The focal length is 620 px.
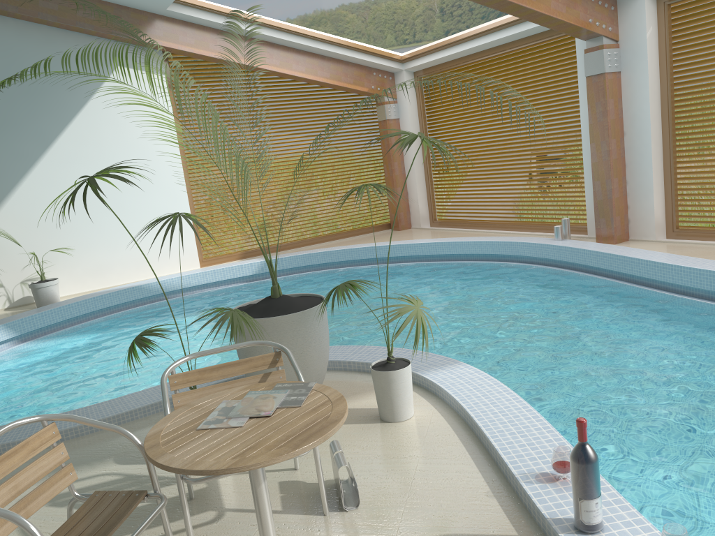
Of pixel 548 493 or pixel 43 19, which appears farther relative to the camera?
pixel 43 19

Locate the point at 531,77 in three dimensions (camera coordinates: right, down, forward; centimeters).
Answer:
(273, -300, 974)

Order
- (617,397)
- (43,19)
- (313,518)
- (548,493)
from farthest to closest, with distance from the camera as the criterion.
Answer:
(43,19) > (617,397) > (313,518) > (548,493)

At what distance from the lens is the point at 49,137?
30.8 ft

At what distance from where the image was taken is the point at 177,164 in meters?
10.4

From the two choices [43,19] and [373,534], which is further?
[43,19]

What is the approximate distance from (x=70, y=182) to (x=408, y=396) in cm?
787

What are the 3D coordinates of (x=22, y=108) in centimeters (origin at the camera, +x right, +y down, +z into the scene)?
(-496, -236, 917)

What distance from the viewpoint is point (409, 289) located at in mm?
8286

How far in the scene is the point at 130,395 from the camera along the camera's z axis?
177 inches

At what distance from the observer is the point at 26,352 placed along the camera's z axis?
7.56m

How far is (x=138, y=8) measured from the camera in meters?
9.50

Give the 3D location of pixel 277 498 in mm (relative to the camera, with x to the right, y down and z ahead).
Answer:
(-386, 1115, 2991)

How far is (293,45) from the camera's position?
10.7 metres

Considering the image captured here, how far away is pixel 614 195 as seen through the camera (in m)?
8.05

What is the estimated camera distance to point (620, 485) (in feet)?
10.4

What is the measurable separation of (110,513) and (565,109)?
8774 mm

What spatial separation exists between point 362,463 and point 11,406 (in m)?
4.01

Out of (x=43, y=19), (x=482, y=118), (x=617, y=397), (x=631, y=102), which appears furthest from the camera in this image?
(x=482, y=118)

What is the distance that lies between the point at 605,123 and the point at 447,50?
366 centimetres

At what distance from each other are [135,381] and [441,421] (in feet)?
11.4

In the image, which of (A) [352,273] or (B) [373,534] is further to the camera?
(A) [352,273]

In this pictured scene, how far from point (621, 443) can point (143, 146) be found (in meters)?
8.73
